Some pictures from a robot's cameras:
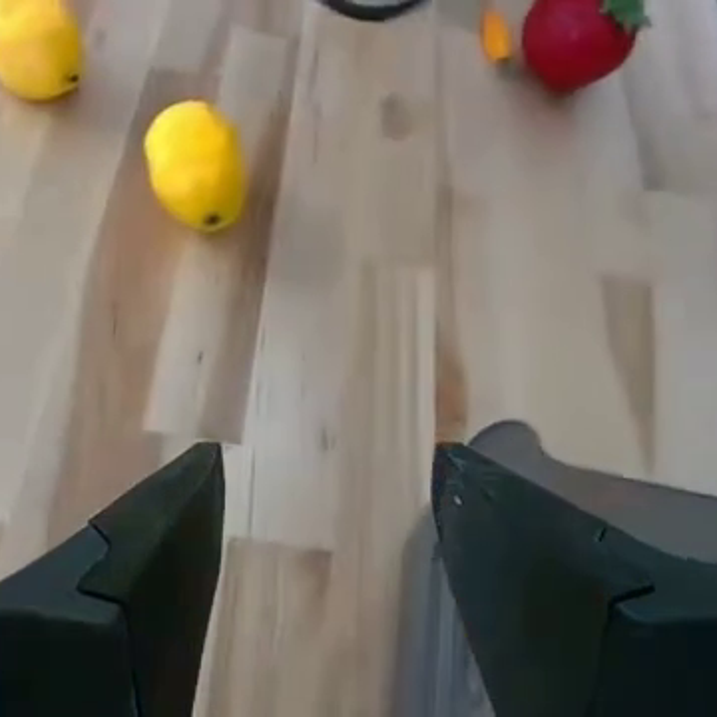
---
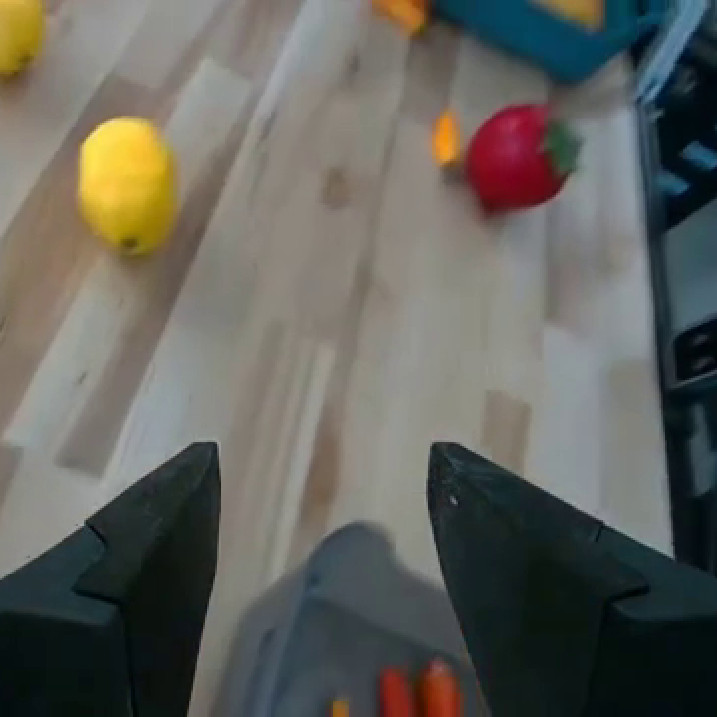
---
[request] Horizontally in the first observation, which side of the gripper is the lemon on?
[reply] left
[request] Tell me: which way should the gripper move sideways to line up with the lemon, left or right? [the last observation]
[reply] left
